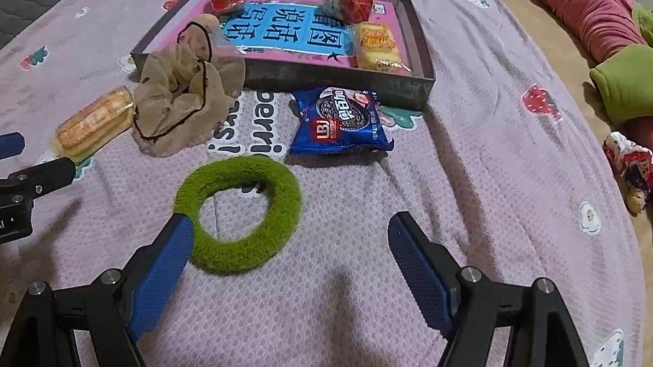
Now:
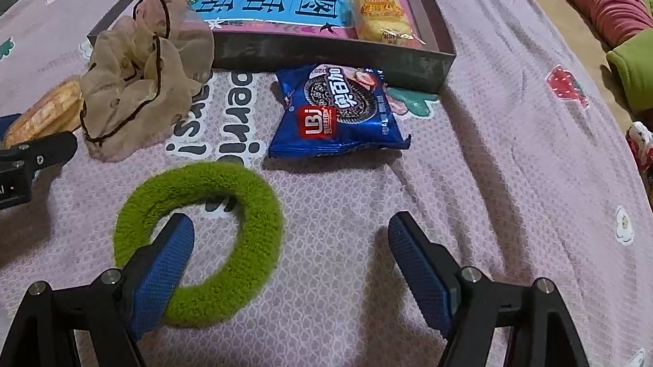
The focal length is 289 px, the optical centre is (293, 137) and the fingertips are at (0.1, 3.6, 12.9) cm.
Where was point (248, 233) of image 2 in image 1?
[278, 202]
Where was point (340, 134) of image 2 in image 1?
[342, 138]
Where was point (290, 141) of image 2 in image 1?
[305, 143]
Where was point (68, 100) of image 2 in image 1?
[121, 106]
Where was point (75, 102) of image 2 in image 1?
[127, 108]
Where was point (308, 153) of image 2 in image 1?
[318, 152]
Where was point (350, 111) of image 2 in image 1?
[350, 122]
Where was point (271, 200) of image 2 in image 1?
[294, 181]
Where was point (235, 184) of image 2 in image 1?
[267, 170]
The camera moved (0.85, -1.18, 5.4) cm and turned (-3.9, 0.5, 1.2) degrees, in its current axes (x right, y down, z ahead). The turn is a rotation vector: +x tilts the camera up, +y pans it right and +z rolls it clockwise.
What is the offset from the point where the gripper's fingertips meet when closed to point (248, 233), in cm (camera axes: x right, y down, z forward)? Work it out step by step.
Match in image 1: (278, 202)
Lens distortion: small
Corrected for the turn = (278, 202) rotated by (3.9, -0.5, -1.2) degrees = (277, 182)
Parallax in y = 182 - 233 = -51 px
Pixels from centre = 182 - 137 = 45 px
Depth = (focal length × move down - pixels from centre × move ahead) / parallax = (289 × (-1.18) - 45 × 5.4) / (-51) = (-341.02 - 243) / (-51) = -584.02 / (-51) = 11.5 cm
Right of the camera ≈ -1.9 cm
Down from the camera ≈ 4.0 cm
Offset = (right, down, depth) - fingertips = (-1.9, 4.0, 11.5) - (0.1, 3.6, 12.9) = (-2.0, 0.4, -1.4) cm
Between the fingers? yes
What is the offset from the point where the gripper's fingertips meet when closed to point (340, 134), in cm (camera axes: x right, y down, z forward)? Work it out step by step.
Match in image 1: (342, 138)
Lens distortion: small
Corrected for the turn = (342, 138) rotated by (3.9, -0.5, -1.2) degrees = (339, 117)
Parallax in y = 117 - 134 = -17 px
Pixels from centre = 117 - 137 = -20 px
Depth = (focal length × move down - pixels from centre × move ahead) / parallax = (289 × (-1.18) - (-20) × 5.4) / (-17) = (-341.02 - (-108)) / (-17) = -233.02 / (-17) = 13.7 cm
Right of the camera = (x - centre x) × depth / focal length = (340 - 293) × 13.7 / 289 = 2.2 cm
Down from the camera = (y - centre y) × depth / focal length = (134 - 137) × 13.7 / 289 = -0.1 cm
Offset = (right, down, depth) - fingertips = (2.2, -0.1, 13.7) - (0.1, 3.6, 12.9) = (2.1, -3.7, 0.8) cm
Between the fingers? no
